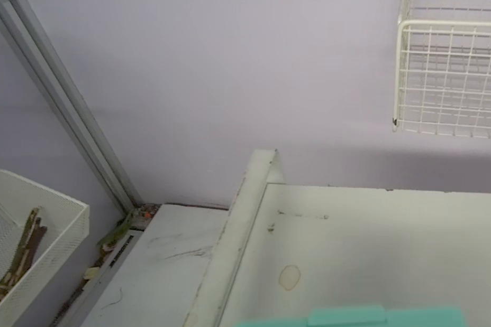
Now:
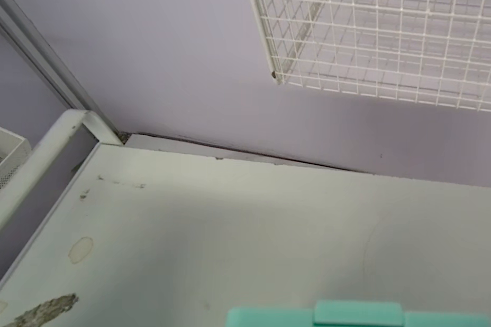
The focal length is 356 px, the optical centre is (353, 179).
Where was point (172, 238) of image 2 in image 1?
[377, 260]
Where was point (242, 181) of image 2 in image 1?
[421, 207]
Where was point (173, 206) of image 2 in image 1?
[365, 232]
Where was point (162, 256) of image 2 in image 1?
[374, 277]
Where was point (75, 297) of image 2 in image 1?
hidden
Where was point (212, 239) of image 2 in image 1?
[417, 258]
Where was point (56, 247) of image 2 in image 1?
[263, 276]
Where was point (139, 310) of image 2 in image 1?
out of view
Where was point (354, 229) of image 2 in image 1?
out of view
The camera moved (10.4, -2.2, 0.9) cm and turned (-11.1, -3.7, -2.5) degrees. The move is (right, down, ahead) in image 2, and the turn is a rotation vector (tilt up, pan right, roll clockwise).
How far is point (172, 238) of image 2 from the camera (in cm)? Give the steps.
Same point in image 1: (377, 260)
Lens distortion: small
Corrected for the turn = (377, 260) rotated by (11.1, 3.7, 2.5) degrees = (397, 191)
Disparity in x = 397 - 172 = 225 px
Pixels from centre = 397 - 353 = 44 px
Depth = (focal length · move right - pixels from centre · move ahead) / disparity = (356 · 10.4 - 44 · 0.9) / 225 = (3702.4 - 39.6) / 225 = 3662.8 / 225 = 16.3 cm
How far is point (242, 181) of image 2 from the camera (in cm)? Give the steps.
Same point in image 1: (421, 207)
Lens distortion: small
Corrected for the turn = (421, 207) rotated by (11.1, 3.7, 2.5) degrees = (446, 141)
Disparity in x = 446 - 242 = 204 px
Pixels from centre = 446 - 353 = 93 px
Depth = (focal length · move right - pixels from centre · move ahead) / disparity = (356 · 10.4 - 93 · 0.9) / 204 = (3702.4 - 83.7) / 204 = 3618.7 / 204 = 17.7 cm
